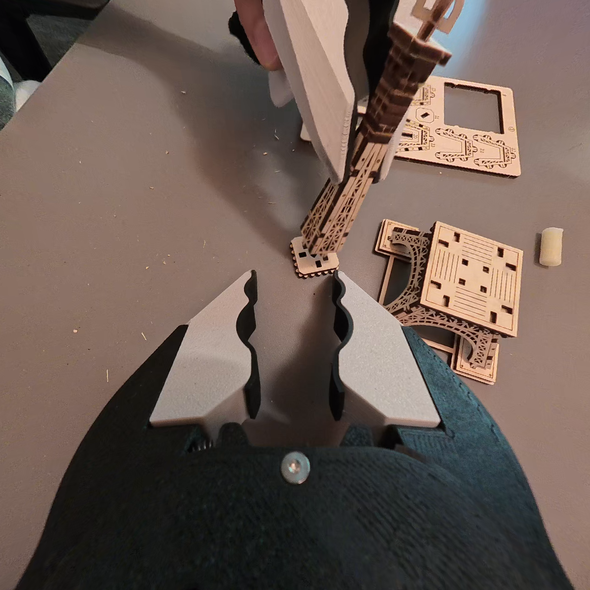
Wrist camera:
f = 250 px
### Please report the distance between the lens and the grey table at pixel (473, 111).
around 20.3 cm

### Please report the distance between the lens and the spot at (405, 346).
around 8.3 cm

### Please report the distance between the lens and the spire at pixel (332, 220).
around 11.7 cm

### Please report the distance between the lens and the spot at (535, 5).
around 24.5 cm

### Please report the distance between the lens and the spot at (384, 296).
around 15.5 cm

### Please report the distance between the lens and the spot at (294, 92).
around 9.3 cm

